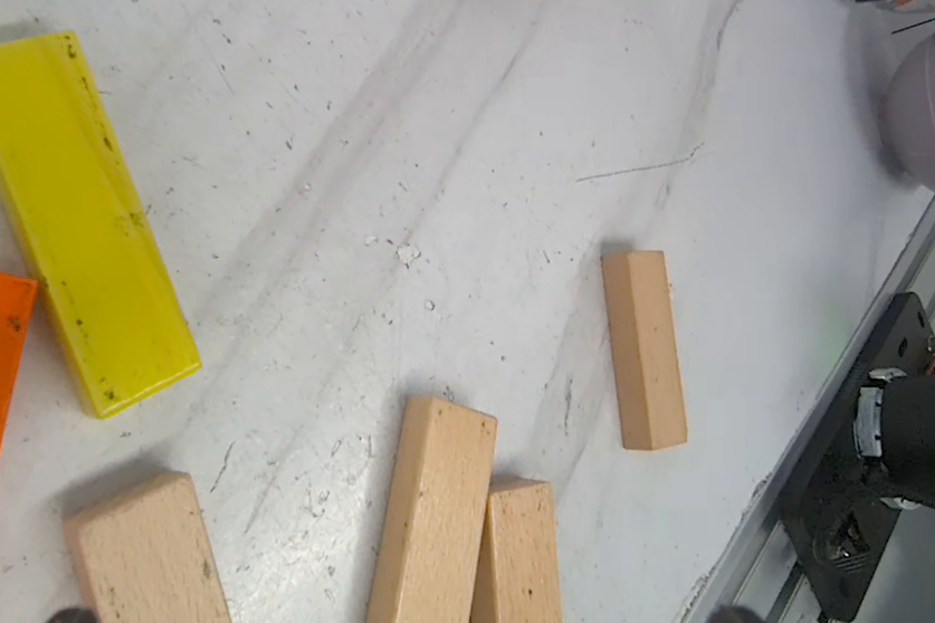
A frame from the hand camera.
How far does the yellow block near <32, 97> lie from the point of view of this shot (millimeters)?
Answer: 184 mm
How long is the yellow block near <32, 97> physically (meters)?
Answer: 0.088 m
